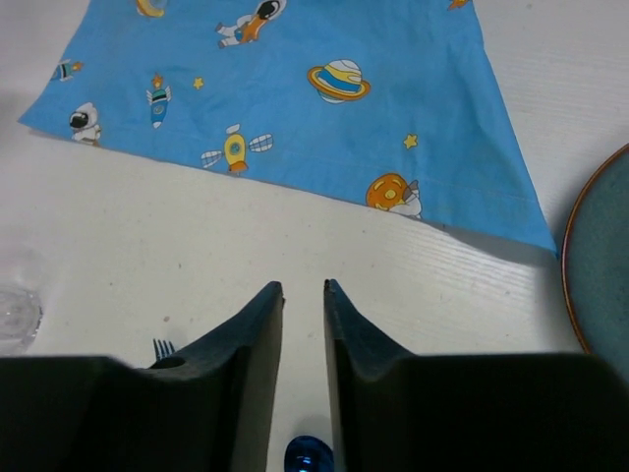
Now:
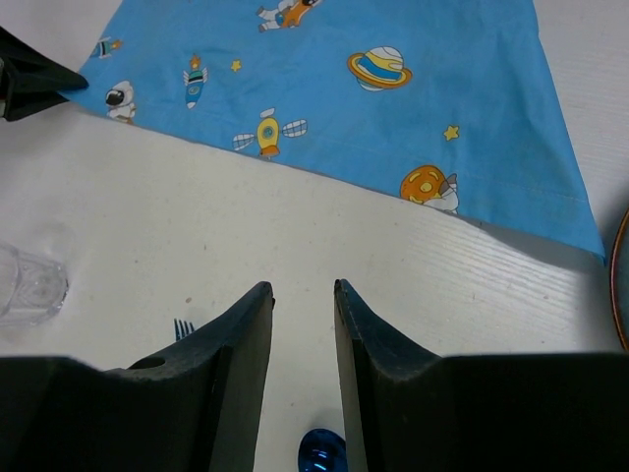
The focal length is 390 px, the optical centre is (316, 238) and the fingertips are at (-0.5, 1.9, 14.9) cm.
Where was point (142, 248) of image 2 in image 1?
[117, 270]
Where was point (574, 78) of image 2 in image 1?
[520, 84]
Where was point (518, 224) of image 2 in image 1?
[477, 225]
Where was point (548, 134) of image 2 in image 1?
[498, 139]
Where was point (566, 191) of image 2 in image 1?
[518, 192]
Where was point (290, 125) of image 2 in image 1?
[256, 140]
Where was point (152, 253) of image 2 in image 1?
[127, 274]
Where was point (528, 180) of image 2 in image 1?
[483, 183]
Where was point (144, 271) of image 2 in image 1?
[121, 293]
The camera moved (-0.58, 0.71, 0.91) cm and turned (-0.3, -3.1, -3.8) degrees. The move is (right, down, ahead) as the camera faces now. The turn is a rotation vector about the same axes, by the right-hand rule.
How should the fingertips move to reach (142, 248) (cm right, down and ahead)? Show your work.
Same point in image 1: (117, 270)
Lens distortion: small
Without the rotation = (117, 270) rotated by (0.3, 3.1, 3.8) degrees = (141, 255)
Disparity in y = 255 − 248 = 7 px, too small to triangulate
Estimated depth ≈ 35.5 cm
Right of the camera = (x − centre x) × depth ÷ focal length = (142 − 316) × 35.5 ÷ 390 = -15.8 cm
Down from the camera = (y − centre y) × depth ÷ focal length = (248 − 238) × 35.5 ÷ 390 = 0.9 cm
From the fingertips = (right, down, depth) − fingertips = (-15.8, 0.9, 35.5) − (-0.5, 1.9, 14.9) = (-15.3, -1.0, 20.6) cm
Between the fingers? no
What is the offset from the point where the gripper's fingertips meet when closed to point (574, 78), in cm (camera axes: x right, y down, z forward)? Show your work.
Same point in image 1: (520, 84)
Lens distortion: small
Without the rotation = (520, 84) rotated by (0.3, 3.1, 3.8) degrees = (558, 92)
Disparity in x = 558 − 574 = -16 px
Pixels from centre = 558 − 316 = 242 px
Depth = (focal length × move right − pixels from centre × move ahead) ÷ disparity = (390 × (-0.58) − 242 × 0.91) ÷ (-16) = (-226.2 − 220.22) ÷ (-16) = -446.42 ÷ (-16) = 27.9 cm
Right of the camera ≈ 18.7 cm
Down from the camera ≈ -11.7 cm
From the fingertips = (right, down, depth) − fingertips = (18.7, -11.7, 27.9) − (-0.5, 1.9, 14.9) = (19.2, -13.6, 13.0) cm
Between the fingers? no
